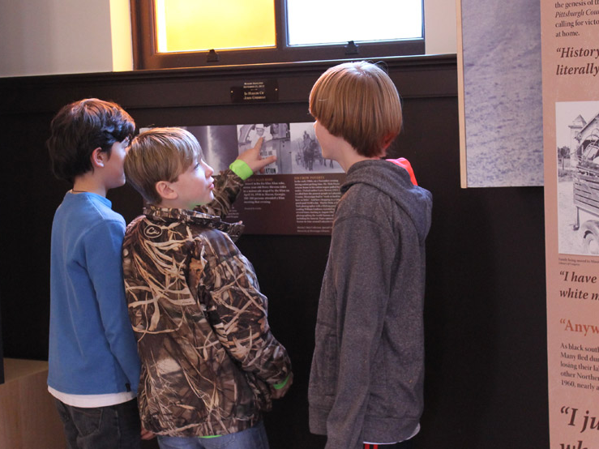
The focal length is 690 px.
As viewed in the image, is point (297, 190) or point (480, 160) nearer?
point (480, 160)

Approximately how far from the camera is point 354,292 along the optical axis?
177 centimetres

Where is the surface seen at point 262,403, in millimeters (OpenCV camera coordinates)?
(-115, 551, 2128)

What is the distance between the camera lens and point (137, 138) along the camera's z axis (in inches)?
83.1

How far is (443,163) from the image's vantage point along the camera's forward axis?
2.57 m

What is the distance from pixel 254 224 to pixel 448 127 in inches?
33.3

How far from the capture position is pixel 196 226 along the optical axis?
2.04 metres

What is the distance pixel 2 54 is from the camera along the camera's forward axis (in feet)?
10.3

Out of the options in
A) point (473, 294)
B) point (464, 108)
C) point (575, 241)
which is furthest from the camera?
point (473, 294)

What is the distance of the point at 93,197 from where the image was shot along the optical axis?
2196 mm

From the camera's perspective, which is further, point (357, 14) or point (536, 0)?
point (357, 14)

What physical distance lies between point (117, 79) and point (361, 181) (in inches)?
58.1

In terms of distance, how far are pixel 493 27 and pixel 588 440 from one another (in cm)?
120

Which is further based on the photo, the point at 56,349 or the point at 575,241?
the point at 56,349

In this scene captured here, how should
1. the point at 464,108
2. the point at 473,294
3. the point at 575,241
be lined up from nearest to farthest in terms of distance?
1. the point at 575,241
2. the point at 464,108
3. the point at 473,294

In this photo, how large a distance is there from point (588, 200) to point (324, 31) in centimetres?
146

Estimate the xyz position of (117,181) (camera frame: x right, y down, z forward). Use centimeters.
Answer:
(-62, -15, 233)

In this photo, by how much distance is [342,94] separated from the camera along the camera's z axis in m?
1.90

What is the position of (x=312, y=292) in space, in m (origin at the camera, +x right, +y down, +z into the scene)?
(0.05, 0.27, 2.78)

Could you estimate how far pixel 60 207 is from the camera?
224 centimetres

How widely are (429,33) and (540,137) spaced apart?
0.69 m

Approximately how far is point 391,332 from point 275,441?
4.06 ft

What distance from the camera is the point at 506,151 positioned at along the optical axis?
218 cm
